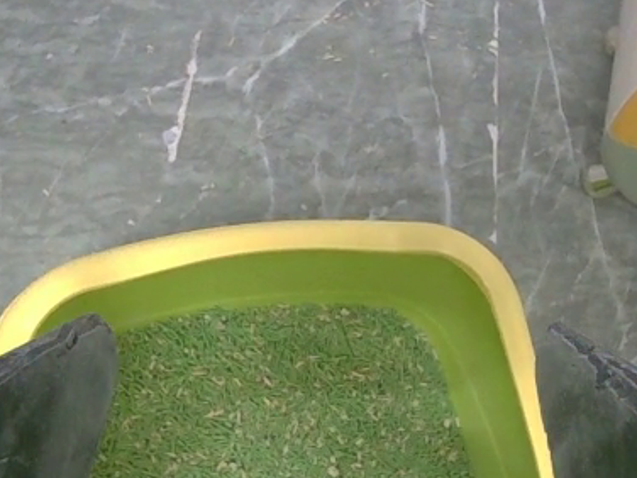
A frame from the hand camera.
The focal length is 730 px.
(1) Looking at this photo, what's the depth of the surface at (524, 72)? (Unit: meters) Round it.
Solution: Depth: 0.55 m.
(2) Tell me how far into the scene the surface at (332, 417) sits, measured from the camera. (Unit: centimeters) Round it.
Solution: Estimated at 43 cm.
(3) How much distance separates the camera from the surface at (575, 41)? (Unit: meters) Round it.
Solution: 0.57 m.
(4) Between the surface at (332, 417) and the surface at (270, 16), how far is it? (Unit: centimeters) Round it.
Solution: Roughly 30 cm.
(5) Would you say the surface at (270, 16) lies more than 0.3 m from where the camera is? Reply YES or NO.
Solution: YES
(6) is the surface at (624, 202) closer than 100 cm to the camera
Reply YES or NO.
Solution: YES
